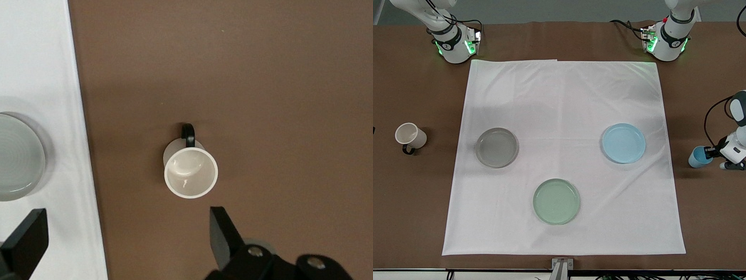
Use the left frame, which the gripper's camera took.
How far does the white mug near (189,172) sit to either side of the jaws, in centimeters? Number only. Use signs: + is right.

+10.1

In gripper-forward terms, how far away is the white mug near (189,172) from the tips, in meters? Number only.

0.386

